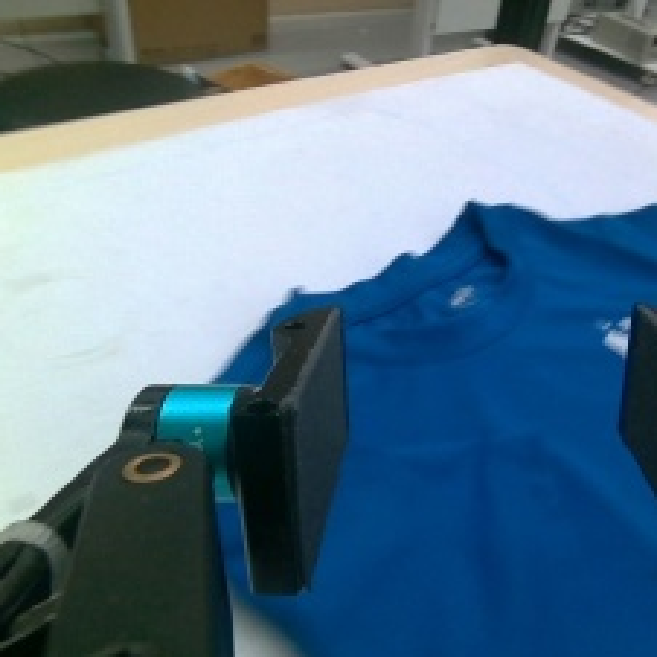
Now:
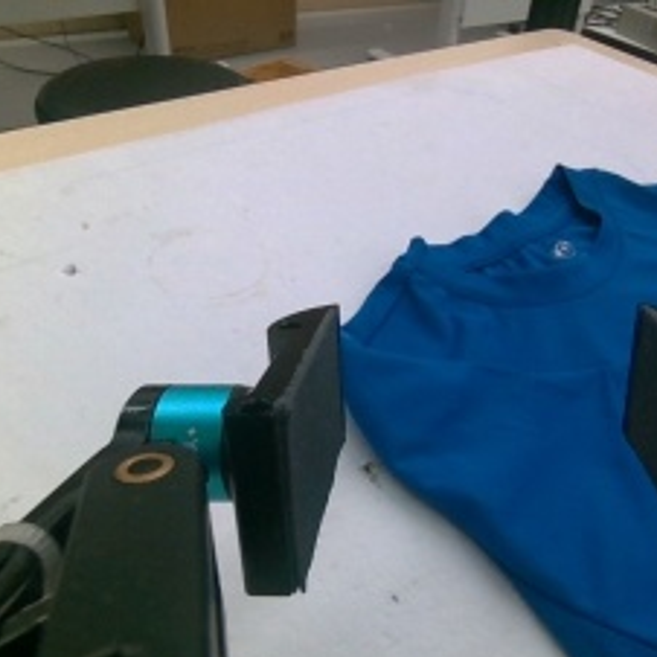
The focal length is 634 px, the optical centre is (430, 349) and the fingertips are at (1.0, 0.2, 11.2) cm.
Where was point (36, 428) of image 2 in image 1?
out of view
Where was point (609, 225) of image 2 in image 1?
[518, 267]
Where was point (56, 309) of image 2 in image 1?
out of view
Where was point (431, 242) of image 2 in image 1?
[318, 290]
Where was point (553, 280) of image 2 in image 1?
[446, 334]
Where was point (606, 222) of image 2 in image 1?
[514, 264]
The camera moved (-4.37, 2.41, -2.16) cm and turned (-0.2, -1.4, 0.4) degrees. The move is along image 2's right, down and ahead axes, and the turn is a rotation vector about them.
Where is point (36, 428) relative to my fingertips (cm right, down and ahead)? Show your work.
Same point in image 1: out of view, so can't triangulate
Estimated depth ≈ 20.1 cm
Right of the camera = (x - centre x) × depth / focal length = (36 - 430) × 20.1 / 634 = -12.5 cm
Down from the camera = (y - centre y) × depth / focal length = (428 - 349) × 20.1 / 634 = 2.5 cm
From the fingertips = (right, down, depth) - fingertips = (-12.5, 2.5, 20.1) - (1.0, 0.2, 11.2) = (-13.5, 2.3, 8.9) cm
Is that point where the fingertips would close? no
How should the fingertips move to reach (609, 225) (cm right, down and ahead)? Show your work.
Same point in image 1: (518, 267)
Lens distortion: small
Corrected for the turn = (518, 267) rotated by (0.2, 1.4, -0.4) degrees = (533, 264)
Disparity in x = 533 - 609 = -76 px
Pixels from centre = 533 - 430 = 103 px
Depth = (focal length × move right - pixels from centre × move ahead) / disparity = (634 × (-4.37) - 103 × (-2.16)) / (-76) = (-2770.58 - (-222.48)) / (-76) = -2548.1 / (-76) = 33.5 cm
Right of the camera = (x - centre x) × depth / focal length = (609 - 430) × 33.5 / 634 = 9.5 cm
Down from the camera = (y - centre y) × depth / focal length = (225 - 349) × 33.5 / 634 = -6.6 cm
From the fingertips = (right, down, depth) - fingertips = (9.5, -6.6, 33.5) - (1.0, 0.2, 11.2) = (8.5, -6.8, 22.3) cm
Is that point where the fingertips would close? no
